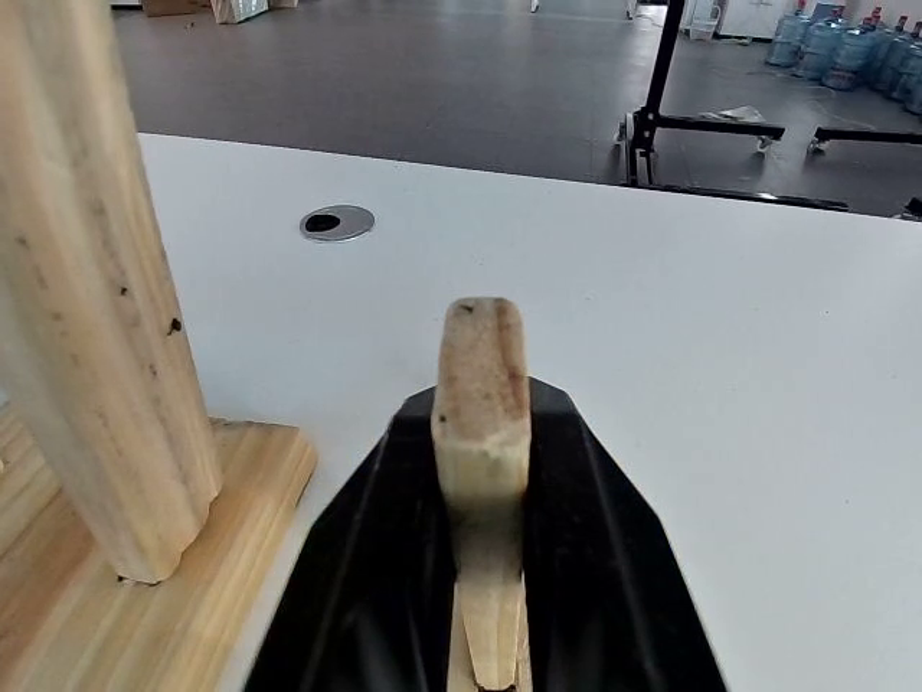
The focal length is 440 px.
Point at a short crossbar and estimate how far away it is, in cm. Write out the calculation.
Pixel: (481, 374)
Opposite edges: (442, 494), (523, 494)
Apparent size = 523 - 442 = 81 px
True size ≈ 1.2 cm
Depth = focal length * true size / apparent size = 440 * 1.2 / 81 = 6.5 cm
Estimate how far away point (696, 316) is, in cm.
25.6
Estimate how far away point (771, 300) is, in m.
0.27
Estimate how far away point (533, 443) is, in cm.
6.8
